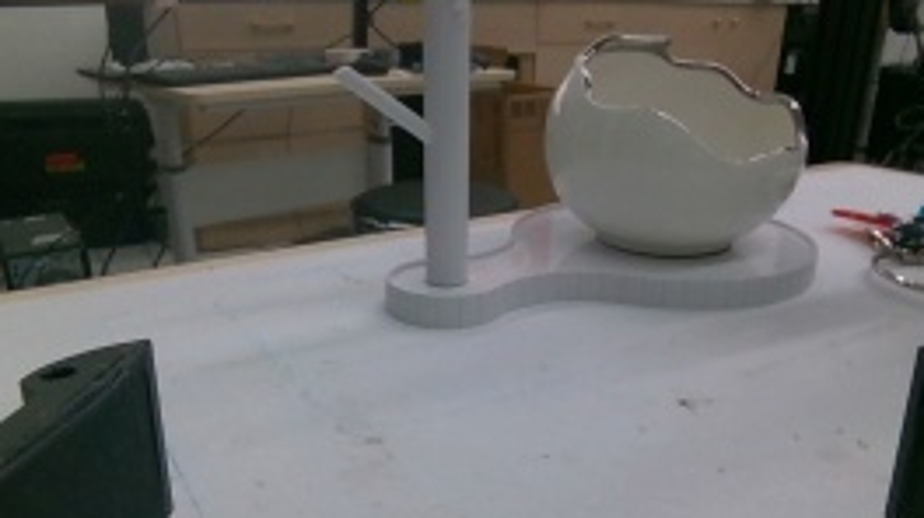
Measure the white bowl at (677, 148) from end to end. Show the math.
True size ≈ 12.4 cm
Endpoints: (553, 101), (774, 208)
Size in pixels = √((774 − 553)² + (208 − 101)²) = 246 px
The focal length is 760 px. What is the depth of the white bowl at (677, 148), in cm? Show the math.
Distance from the camera = focal length × true size ÷ size in pixels = 760 × 12.4 ÷ 246 = 38.3 cm
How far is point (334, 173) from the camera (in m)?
2.040
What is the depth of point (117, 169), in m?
2.392
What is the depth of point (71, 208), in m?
2.403
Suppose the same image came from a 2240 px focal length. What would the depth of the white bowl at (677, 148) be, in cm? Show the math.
Distance from the camera = focal length × true size ÷ size in pixels = 2240 × 12.4 ÷ 246 = 112.9 cm
